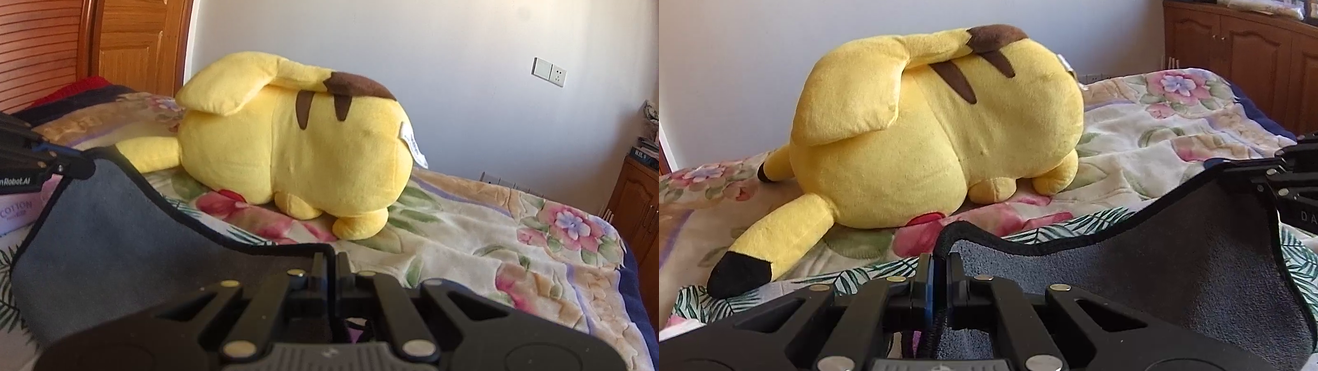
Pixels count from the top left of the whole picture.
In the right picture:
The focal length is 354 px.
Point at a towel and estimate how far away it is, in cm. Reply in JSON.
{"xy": [1153, 288], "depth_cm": 17.2}
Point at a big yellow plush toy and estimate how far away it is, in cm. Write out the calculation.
Location: (939, 136)
Opposite edges: (847, 42), (905, 224)
Size in the image = √((905 − 847)² + (224 − 42)²) = 191 px
Actual size ≈ 21.0 cm
Distance = focal length × actual size ÷ size in the image = 354 × 21.0 ÷ 191 = 38.9 cm
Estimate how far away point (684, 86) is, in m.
1.133
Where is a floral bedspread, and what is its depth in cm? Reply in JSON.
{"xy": [1153, 136], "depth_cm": 51.2}
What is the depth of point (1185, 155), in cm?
43.9
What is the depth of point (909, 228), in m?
0.380
